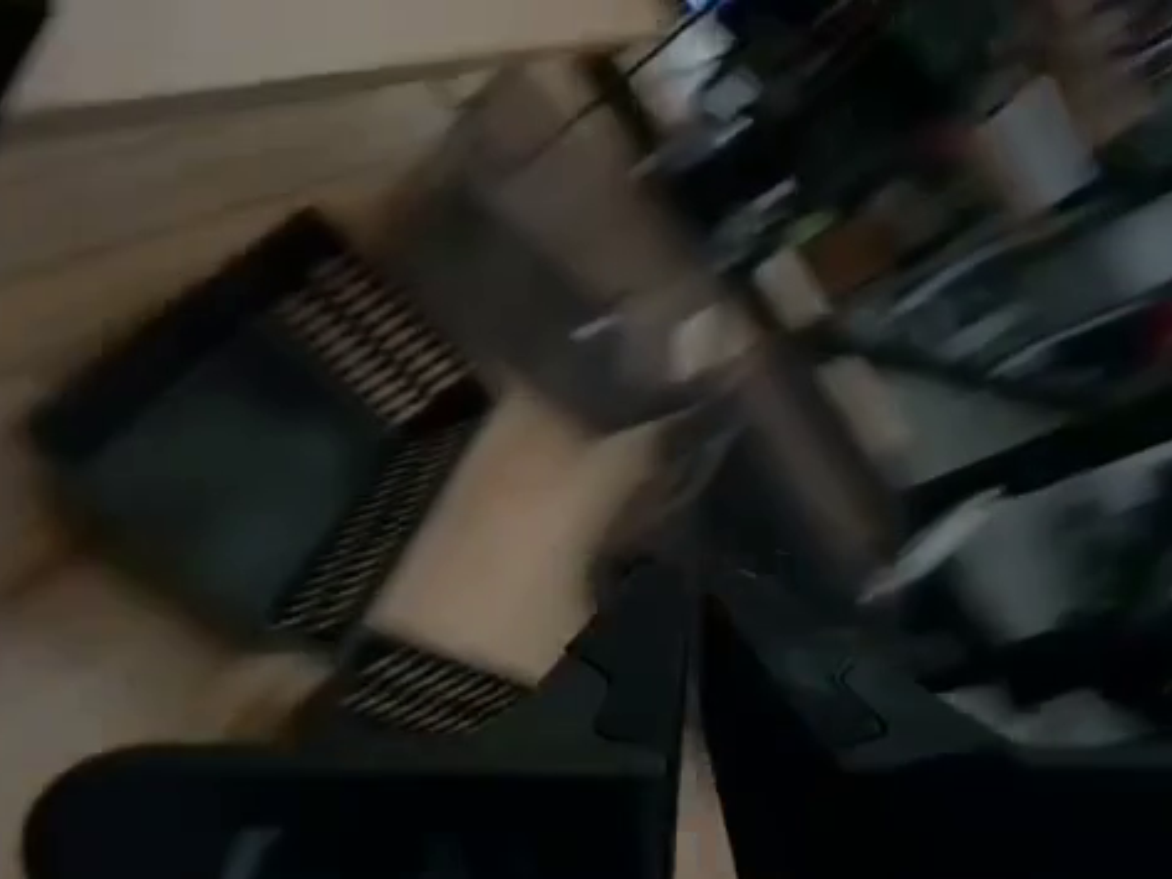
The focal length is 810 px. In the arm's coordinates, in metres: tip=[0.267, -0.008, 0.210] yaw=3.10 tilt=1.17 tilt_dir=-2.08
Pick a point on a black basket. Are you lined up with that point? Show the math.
Black basket: at (251, 444)
Going straight down, the gripper lands at: (102, 817)
Offset right in the image: about 0.006 m
Offset up in the image: about 0.138 m
Image right, in the arm's axes = (cos(yaw), sin(yaw)) = (cos(3.10), sin(3.10)) = (-0.999, 0.042)
Image up, in the arm's axes = (-sin(yaw), cos(yaw)) = (-0.042, -0.999)
Move = offset right * image right + offset up * image up = 0.006 * (-0.999, 0.042) + 0.138 * (-0.042, -0.999) = (-0.012, -0.138) m
Goal = tip + move = (0.267, -0.008) + (-0.012, -0.138) = (0.255, -0.146) m
Length of the move = sqrt((-0.012)^2 + (-0.138)^2) = 0.139 m
Lined up (within 0.02 m)? 0.139 >= 0.02, so no
